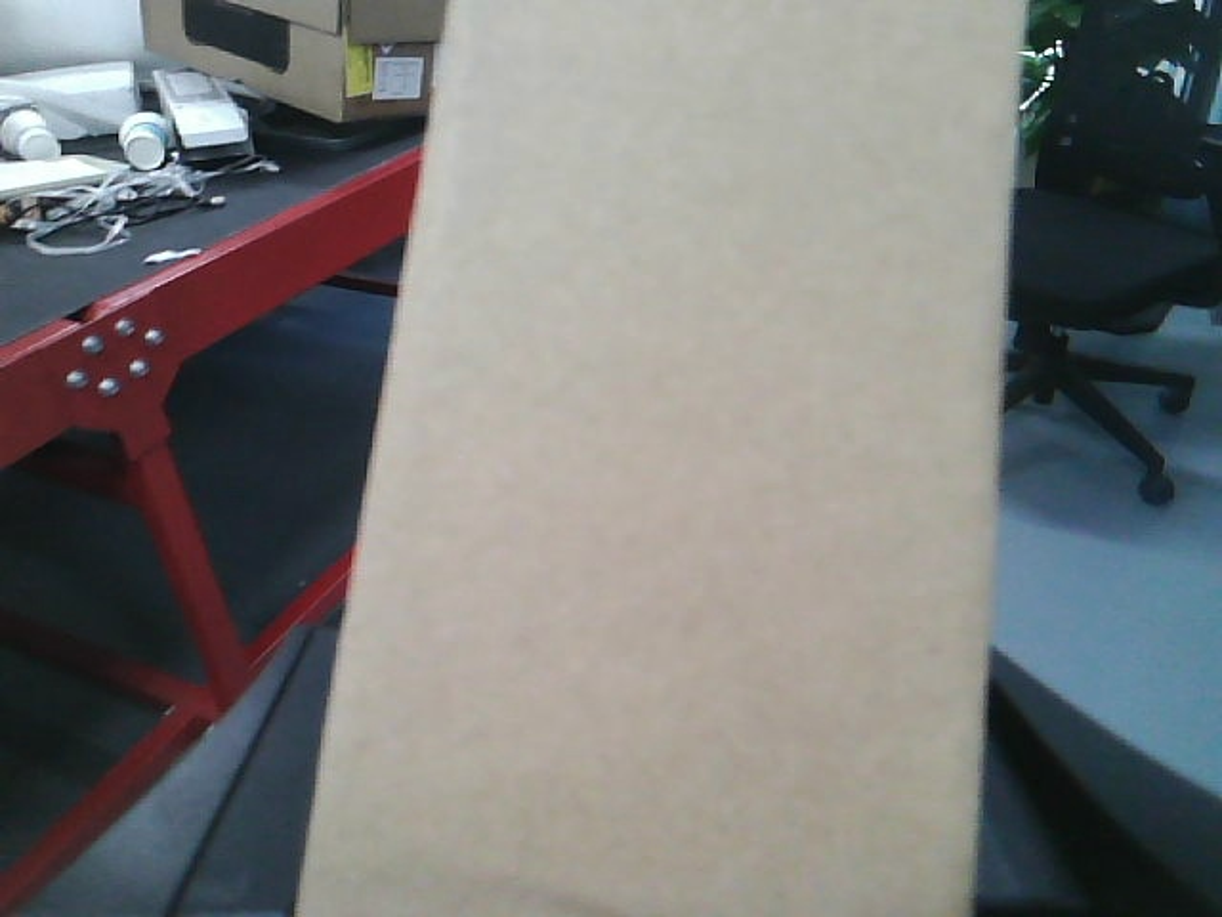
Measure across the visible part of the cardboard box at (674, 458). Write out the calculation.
True size ≈ 5.0 cm
Opposite edges: (376, 441), (997, 478)
Apparent size = sqrt((997 - 376)^2 + (478 - 441)^2) = 622 px
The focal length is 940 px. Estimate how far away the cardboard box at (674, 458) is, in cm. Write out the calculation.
Distance = focal length * true size / apparent size = 940 * 5.0 / 622 = 7.6 cm
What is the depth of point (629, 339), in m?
0.076
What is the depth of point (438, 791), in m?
0.072
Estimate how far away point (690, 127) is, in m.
0.079
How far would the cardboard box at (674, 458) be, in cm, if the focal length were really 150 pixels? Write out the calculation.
Distance = focal length * true size / apparent size = 150 * 5.0 / 622 = 1.2 cm
